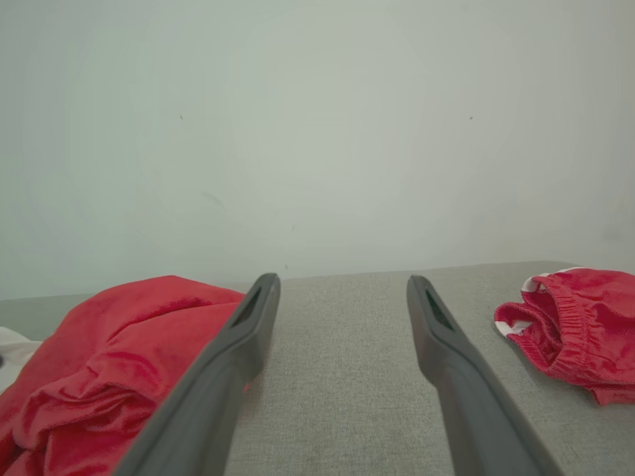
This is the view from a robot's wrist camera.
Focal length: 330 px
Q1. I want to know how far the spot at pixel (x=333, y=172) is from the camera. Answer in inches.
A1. 26.9 inches

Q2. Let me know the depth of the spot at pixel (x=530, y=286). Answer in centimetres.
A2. 28.9 centimetres

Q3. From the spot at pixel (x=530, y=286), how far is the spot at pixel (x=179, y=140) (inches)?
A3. 26.3 inches

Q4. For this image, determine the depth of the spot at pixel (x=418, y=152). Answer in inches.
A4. 25.9 inches

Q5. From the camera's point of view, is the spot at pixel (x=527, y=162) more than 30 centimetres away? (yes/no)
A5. yes

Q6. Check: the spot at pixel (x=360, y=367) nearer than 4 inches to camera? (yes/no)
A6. no

